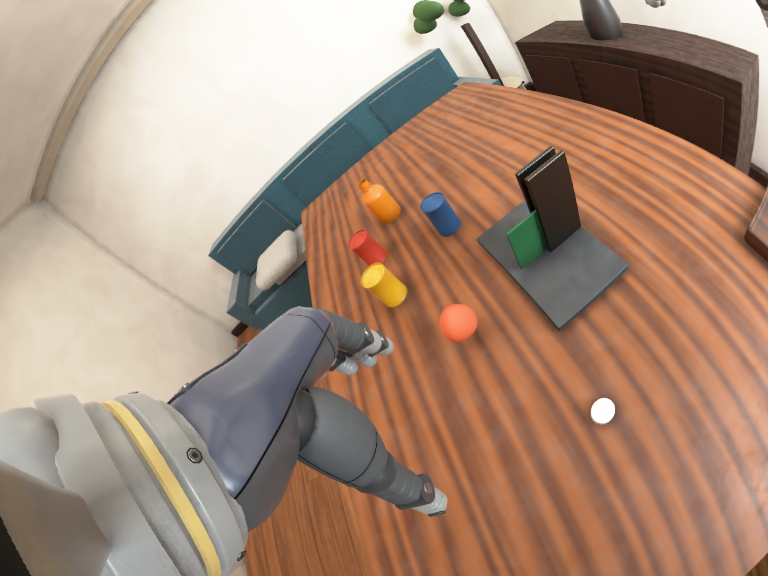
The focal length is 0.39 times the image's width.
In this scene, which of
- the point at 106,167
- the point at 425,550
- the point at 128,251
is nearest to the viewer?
the point at 425,550

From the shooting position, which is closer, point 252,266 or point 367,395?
point 367,395

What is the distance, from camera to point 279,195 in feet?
6.255

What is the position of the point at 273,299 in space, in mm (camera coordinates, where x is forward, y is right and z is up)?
(1928, -755, -79)

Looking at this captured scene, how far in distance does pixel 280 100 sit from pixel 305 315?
2242 mm

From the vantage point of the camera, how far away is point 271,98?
172.4 cm

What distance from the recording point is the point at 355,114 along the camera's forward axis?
170.3cm

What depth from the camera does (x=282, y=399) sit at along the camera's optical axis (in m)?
0.081

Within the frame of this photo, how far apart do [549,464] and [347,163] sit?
1.957 metres

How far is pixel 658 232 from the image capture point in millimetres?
342

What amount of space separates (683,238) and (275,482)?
59.1cm

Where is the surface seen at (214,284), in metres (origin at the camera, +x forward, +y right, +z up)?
(2.523, -1.625, 0.034)

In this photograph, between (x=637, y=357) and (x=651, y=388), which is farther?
(x=637, y=357)

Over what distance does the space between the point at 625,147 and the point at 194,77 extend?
2.421 m

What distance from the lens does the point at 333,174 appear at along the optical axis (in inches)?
74.46

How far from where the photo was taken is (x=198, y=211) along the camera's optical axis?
2.061 meters

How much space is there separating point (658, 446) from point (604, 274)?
0.268m

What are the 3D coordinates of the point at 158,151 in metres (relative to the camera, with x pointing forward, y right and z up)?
(1.641, -1.732, 1.048)

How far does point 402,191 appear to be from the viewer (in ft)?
2.864

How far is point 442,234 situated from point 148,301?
8.981 feet

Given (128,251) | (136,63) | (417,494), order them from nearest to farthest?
(417,494), (136,63), (128,251)

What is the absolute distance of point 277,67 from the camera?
1589mm

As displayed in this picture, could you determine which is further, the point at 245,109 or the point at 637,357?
the point at 245,109
